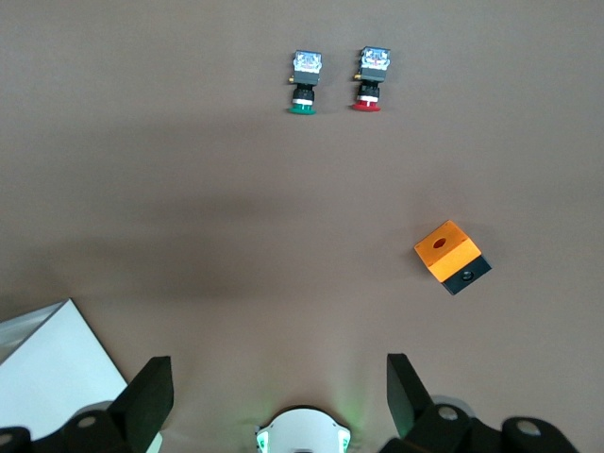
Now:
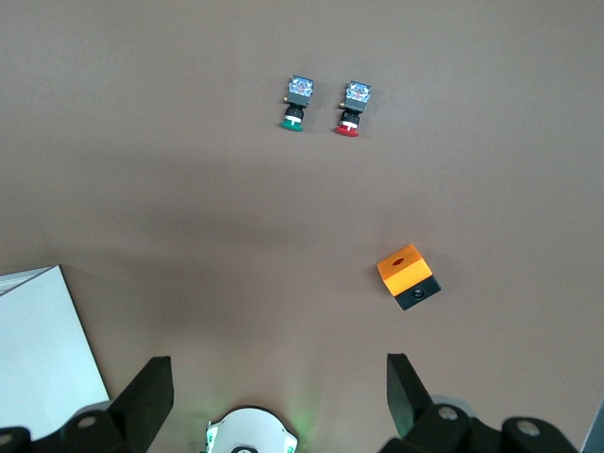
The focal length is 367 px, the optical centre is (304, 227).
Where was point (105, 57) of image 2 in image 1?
[73, 61]
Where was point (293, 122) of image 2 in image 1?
[303, 105]
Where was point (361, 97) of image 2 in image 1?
[380, 64]
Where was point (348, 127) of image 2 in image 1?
[368, 102]
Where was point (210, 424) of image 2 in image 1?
[259, 428]
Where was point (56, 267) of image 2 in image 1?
[68, 301]
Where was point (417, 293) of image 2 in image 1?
[466, 275]
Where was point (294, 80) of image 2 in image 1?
[299, 56]
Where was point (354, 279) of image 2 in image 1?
[391, 266]
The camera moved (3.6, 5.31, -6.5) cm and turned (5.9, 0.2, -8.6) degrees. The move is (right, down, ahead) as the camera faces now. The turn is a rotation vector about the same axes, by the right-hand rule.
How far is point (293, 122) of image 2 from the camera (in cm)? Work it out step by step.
Same point in image 1: (303, 105)
Lens distortion: small
Without the rotation = (303, 105) rotated by (-5.9, -0.2, 8.6) degrees = (317, 147)
Parallax in y = 147 - 122 = 25 px
Pixels from centre = 147 - 227 = -80 px
Depth = (focal length * move down - pixels from centre * move ahead) / parallax = (367 * 5.31 - (-80) * (-6.5)) / 25 = (1948.77 - 520) / 25 = 1428.77 / 25 = 57.2 cm
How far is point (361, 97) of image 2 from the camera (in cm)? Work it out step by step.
Same point in image 1: (380, 64)
Lens distortion: small
Without the rotation = (380, 64) rotated by (-5.9, -0.2, 8.6) degrees = (396, 120)
Parallax in x = 396 - 361 = 35 px
Pixels from centre = 396 - 304 = 92 px
Depth = (focal length * move right - pixels from centre * move ahead) / parallax = (367 * 3.6 - 92 * (-6.5)) / 35 = (1321.2 - (-598)) / 35 = 1919.2 / 35 = 54.8 cm
